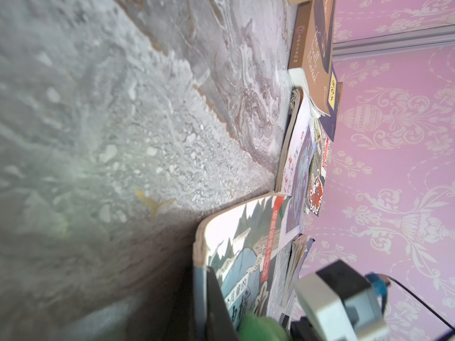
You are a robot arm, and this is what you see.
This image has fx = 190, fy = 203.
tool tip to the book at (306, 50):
21.7cm.
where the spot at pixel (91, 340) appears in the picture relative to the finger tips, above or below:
Below.
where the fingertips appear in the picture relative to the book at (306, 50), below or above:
Below.
